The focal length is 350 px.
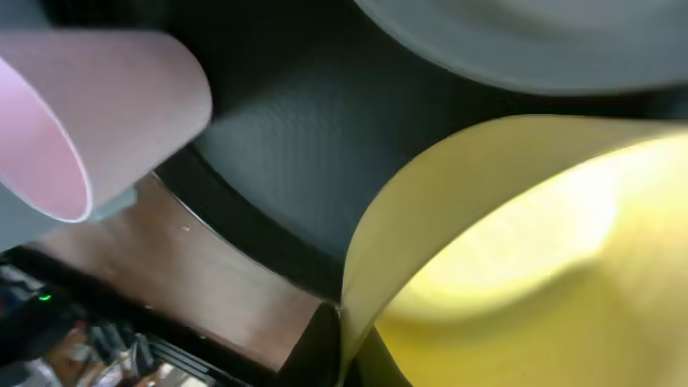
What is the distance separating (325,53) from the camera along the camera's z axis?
16.3cm

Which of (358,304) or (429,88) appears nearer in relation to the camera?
(358,304)

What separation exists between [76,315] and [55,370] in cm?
6.0

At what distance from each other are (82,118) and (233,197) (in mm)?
120

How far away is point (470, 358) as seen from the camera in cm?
13.3

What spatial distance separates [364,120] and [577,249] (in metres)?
0.104

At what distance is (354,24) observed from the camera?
150 mm

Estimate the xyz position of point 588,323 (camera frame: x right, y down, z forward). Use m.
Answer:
(0.090, 0.047, 0.125)

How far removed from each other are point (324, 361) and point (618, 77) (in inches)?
5.03

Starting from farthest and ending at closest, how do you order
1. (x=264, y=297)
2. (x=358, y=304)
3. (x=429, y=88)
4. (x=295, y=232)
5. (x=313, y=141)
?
(x=264, y=297)
(x=295, y=232)
(x=313, y=141)
(x=429, y=88)
(x=358, y=304)

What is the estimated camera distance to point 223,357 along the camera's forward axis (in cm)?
38.3

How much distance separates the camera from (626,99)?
0.394 ft

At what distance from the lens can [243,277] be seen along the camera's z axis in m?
0.289

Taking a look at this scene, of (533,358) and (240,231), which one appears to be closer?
(533,358)

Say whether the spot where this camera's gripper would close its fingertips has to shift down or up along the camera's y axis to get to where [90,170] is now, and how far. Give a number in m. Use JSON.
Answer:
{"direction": "up", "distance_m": 0.043}

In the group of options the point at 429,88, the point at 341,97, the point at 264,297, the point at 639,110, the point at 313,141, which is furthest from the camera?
the point at 264,297

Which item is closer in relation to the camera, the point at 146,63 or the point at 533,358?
the point at 533,358

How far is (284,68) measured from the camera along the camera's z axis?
177mm

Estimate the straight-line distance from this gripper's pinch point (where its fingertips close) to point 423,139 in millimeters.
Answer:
97

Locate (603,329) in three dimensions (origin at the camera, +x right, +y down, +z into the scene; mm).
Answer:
(93, 48, 122)

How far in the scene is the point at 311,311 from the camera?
0.875 ft

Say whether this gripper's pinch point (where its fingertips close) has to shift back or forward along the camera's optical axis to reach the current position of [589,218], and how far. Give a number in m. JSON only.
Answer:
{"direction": "forward", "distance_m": 0.028}

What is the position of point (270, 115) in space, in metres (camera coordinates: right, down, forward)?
(-0.039, -0.043, 0.195)

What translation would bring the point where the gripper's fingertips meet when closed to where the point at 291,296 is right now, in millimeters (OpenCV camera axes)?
(-38, 46, 176)

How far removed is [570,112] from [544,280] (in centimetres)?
6.5

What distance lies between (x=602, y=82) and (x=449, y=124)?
0.180 ft

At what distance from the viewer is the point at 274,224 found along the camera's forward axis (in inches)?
9.42
